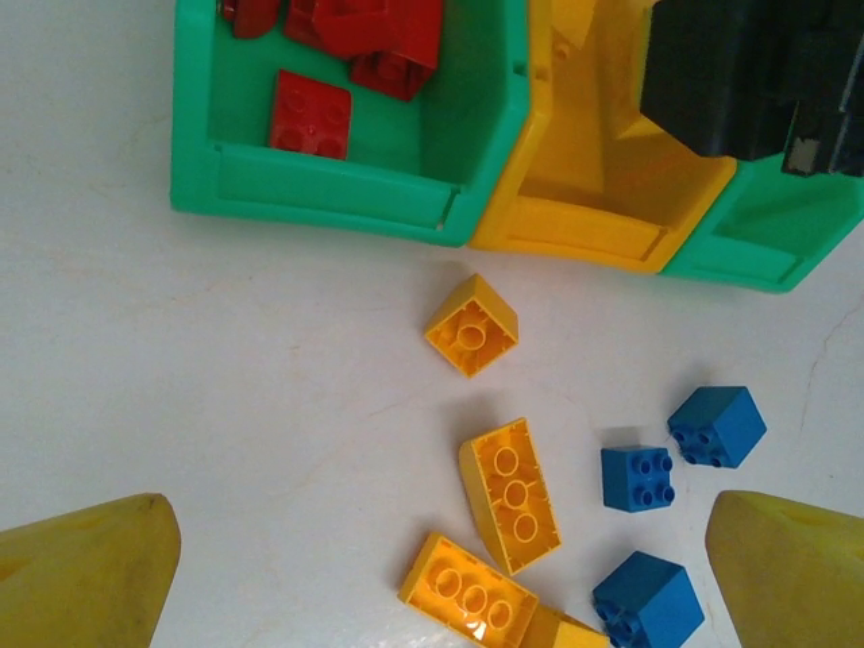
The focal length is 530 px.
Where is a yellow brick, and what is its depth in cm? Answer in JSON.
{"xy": [502, 475], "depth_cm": 24.5}
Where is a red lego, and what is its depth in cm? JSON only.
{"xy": [311, 108], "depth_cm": 22.2}
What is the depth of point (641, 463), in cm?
27.8
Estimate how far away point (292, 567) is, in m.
0.217
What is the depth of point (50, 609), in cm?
6.6
